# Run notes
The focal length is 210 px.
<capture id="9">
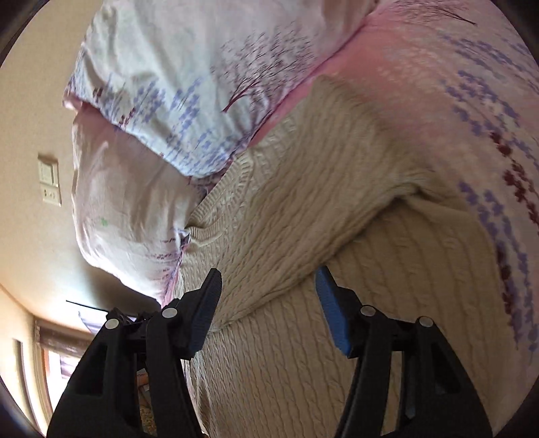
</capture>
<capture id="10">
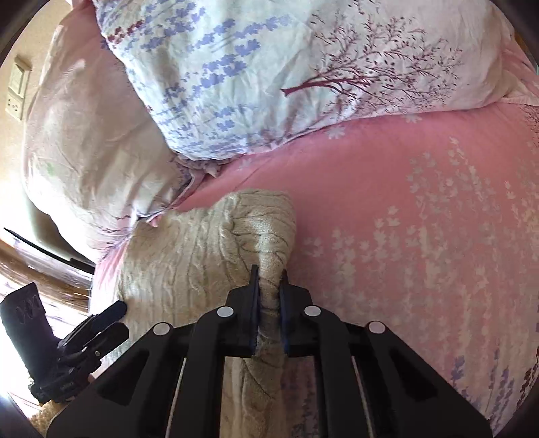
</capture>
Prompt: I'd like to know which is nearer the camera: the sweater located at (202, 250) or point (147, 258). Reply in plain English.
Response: The sweater located at (202, 250) is nearer the lens.

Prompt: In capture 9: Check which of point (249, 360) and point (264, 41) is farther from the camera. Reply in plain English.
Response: Point (249, 360) is the more distant one.

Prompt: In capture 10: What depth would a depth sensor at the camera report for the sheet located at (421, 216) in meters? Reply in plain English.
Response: Approximately 0.109 m.

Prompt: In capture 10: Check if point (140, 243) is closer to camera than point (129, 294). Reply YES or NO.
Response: NO

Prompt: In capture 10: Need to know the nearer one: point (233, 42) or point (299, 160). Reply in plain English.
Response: Going with point (233, 42).

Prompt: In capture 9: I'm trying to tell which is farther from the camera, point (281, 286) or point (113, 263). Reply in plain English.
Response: Point (113, 263), I'd say.

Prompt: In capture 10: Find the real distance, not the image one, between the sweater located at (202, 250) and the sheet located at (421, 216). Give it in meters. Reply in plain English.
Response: ~0.146 m

